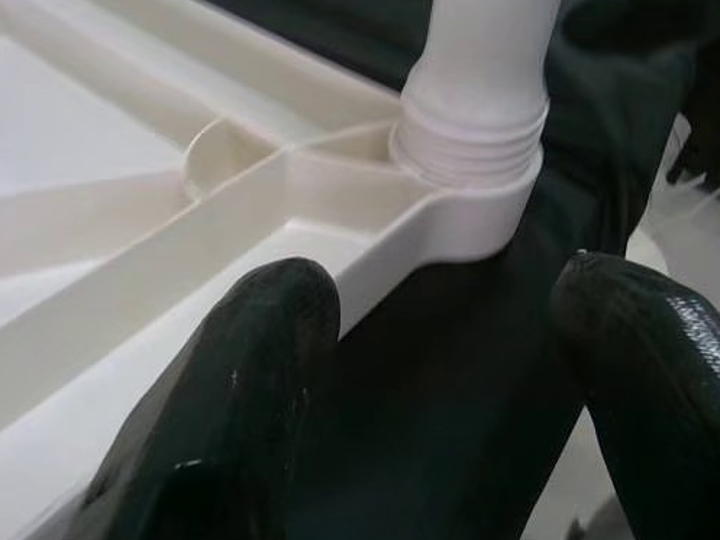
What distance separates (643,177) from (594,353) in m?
0.180

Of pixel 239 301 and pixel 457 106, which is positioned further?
pixel 457 106

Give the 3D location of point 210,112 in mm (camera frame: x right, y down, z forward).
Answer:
(-52, -56, 212)

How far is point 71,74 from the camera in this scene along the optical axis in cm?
26.2

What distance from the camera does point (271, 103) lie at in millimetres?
250

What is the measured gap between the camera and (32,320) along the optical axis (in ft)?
0.497

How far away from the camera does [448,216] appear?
18.7 centimetres

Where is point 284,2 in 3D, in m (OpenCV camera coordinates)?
(-0.039, -0.142, 0.311)

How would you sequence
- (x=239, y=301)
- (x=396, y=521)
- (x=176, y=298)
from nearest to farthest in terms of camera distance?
(x=239, y=301) < (x=396, y=521) < (x=176, y=298)

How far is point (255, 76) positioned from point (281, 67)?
0.016 meters

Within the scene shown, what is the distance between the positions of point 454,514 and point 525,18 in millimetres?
138

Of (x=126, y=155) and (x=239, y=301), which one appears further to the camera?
(x=126, y=155)

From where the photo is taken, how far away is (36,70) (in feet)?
0.886

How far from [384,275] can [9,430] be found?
102 mm

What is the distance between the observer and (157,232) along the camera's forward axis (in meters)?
0.173

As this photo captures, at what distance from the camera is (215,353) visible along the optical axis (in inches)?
2.71

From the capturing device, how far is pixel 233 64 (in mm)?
260

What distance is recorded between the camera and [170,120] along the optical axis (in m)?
0.227

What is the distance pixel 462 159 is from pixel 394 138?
2.7cm

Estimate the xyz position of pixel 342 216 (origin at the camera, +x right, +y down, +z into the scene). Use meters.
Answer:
(-0.006, -0.019, 0.207)

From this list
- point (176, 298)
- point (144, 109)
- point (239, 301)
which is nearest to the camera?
point (239, 301)

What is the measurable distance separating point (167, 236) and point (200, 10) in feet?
0.461

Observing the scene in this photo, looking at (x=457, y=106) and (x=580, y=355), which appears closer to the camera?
(x=580, y=355)
